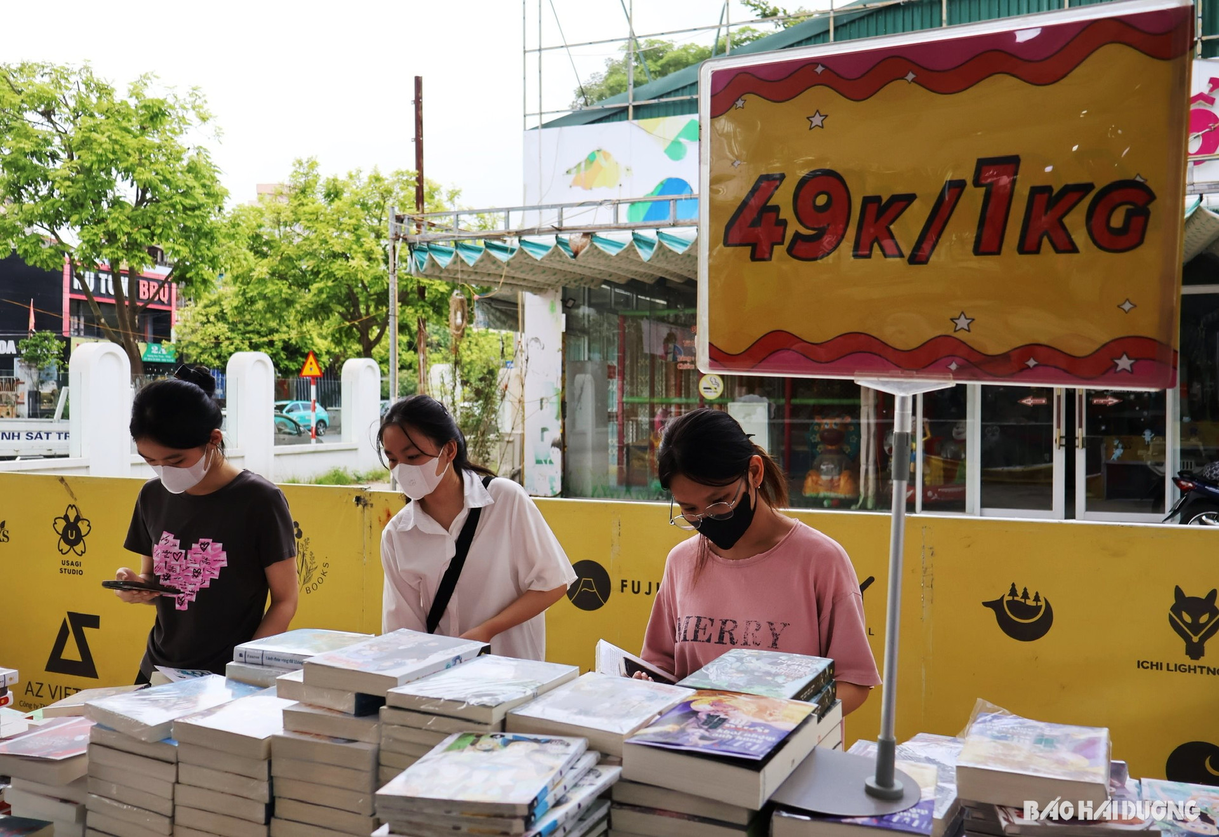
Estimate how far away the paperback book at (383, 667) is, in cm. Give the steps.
Edge pixels: (303, 681), (484, 645)
Physical span ≈ 35.4 cm
Span in pixels = √((484 - 303)² + (681 - 645)²) = 185 px
Focal length ≈ 900 px
Depth = focal length × physical span / span in pixels = 900 × 35.4 / 185 = 172.2 cm
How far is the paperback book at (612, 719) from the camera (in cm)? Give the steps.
Edge pixels: (506, 729), (694, 691)
Physical span ≈ 33.3 cm
Span in pixels = √((694 - 506)² + (729 - 691)²) = 192 px
Depth = focal length × physical span / span in pixels = 900 × 33.3 / 192 = 156.1 cm
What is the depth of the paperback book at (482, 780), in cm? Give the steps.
Edge pixels: (378, 815), (586, 740)
Physical span ≈ 33.0 cm
Span in pixels = √((586 - 378)² + (815 - 740)²) = 221 px
Depth = focal length × physical span / span in pixels = 900 × 33.0 / 221 = 134.4 cm
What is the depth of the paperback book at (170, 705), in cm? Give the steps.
Edge pixels: (100, 723), (258, 687)
Physical span ≈ 33.5 cm
Span in pixels = √((258 - 100)² + (723 - 687)²) = 162 px
Depth = focal length × physical span / span in pixels = 900 × 33.5 / 162 = 186.1 cm
